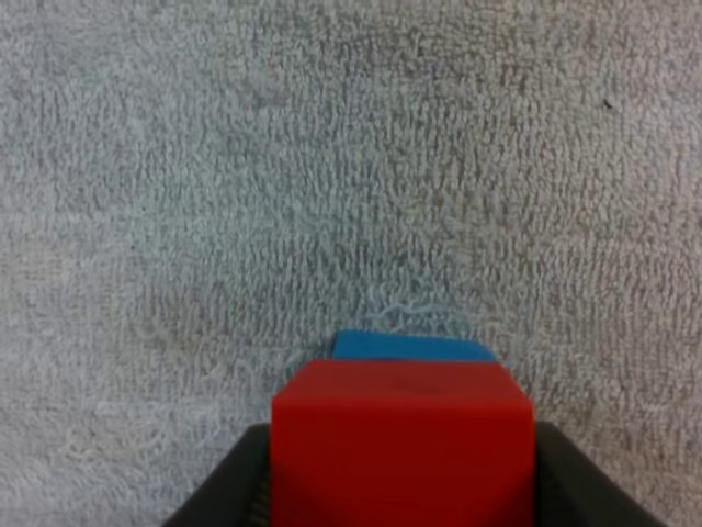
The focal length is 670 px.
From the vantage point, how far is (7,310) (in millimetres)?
182

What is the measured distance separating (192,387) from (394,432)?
10.5 centimetres

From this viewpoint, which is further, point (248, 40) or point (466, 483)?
point (248, 40)

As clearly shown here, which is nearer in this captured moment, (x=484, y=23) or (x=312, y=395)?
(x=312, y=395)

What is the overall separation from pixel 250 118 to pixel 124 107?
0.108ft

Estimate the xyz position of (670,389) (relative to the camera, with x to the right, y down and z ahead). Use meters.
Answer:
(0.086, 0.032, 0.185)

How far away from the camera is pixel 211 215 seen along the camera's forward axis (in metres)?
0.18

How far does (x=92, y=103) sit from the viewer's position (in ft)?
0.57

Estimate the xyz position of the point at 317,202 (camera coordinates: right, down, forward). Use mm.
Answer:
(-11, -19, 179)

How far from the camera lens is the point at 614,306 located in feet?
0.60

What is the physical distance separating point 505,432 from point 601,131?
0.364 feet

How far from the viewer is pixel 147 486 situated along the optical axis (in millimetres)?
189

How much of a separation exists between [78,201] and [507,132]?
115 mm

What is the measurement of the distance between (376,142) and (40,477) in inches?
5.19

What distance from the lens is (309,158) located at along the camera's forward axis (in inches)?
6.98

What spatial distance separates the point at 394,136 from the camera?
176 mm

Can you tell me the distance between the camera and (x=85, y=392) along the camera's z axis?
185mm

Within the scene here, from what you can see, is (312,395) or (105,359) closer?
(312,395)

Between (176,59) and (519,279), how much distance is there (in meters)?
0.11

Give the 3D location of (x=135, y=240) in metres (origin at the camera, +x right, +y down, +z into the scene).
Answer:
(-0.060, -0.009, 0.180)

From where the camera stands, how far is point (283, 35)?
0.568 ft
